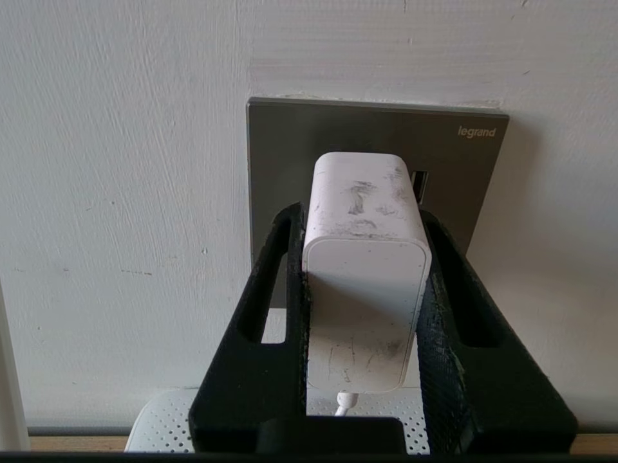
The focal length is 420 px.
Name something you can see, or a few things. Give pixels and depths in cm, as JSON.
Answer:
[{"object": "adapter", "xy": [364, 271], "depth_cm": 10.0}, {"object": "wall socket", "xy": [461, 160], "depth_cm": 14.7}]

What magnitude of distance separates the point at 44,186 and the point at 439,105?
5.92 inches

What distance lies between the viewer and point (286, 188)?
15.2cm

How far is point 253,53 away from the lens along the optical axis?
138 millimetres

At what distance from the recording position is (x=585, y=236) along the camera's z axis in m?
0.180

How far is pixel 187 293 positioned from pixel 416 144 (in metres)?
0.118

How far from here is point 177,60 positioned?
0.139 meters

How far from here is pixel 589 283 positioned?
19.3 centimetres

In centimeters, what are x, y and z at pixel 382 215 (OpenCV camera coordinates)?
(1.8, -0.4, 10.4)

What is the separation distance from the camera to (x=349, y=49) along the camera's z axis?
138 millimetres

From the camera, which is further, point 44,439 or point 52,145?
point 44,439

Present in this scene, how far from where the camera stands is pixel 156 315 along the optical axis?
0.197 meters

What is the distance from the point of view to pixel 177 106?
0.147 meters

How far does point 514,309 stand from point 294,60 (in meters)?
0.151

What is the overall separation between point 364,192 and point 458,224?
0.210ft

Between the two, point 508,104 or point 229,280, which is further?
point 229,280

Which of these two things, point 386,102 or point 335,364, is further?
point 386,102

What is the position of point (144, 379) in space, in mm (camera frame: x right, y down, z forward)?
(-86, 77, 221)
